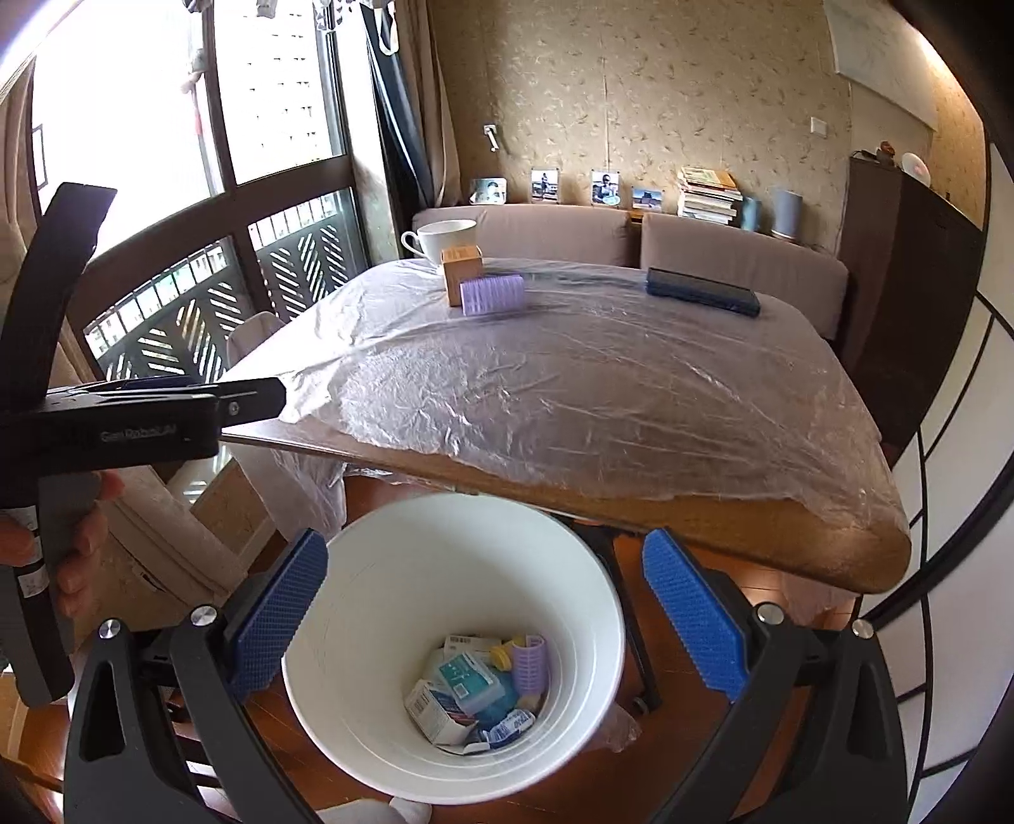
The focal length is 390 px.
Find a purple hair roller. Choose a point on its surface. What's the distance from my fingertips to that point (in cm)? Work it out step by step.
Where the fingertips would meet: pixel (492, 536), depth ≈ 12.9 cm
Purple hair roller: pixel (483, 296), depth ≈ 41.8 cm
Forward = object depth - fingertip depth = 41.8 - 12.9 = 28.9 cm
Right of the fingertips ≈ -0.7 cm
Down from the fingertips ≈ -18.3 cm
Straight-line distance = sqrt(forward^2 + right^2 + down^2) = sqrt(28.9^2 + (-0.7)^2 + (-18.3)^2) = 34.2 cm
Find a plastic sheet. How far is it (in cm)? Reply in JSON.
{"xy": [607, 390], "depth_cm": 31.0}
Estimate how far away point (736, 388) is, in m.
0.298
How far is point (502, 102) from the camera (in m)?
1.339
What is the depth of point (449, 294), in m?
0.450
